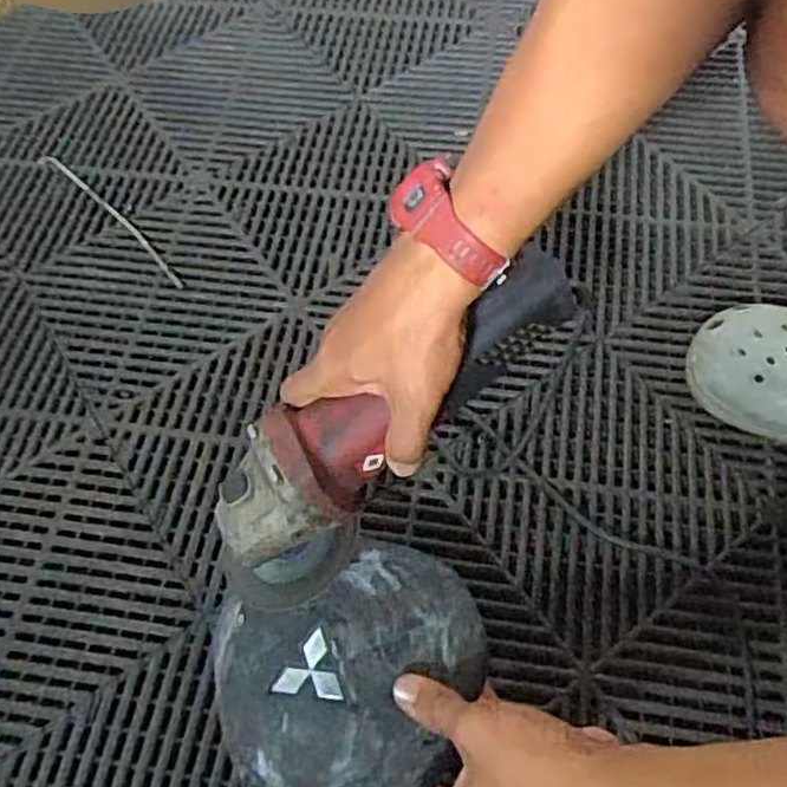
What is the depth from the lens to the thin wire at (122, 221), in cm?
74.1
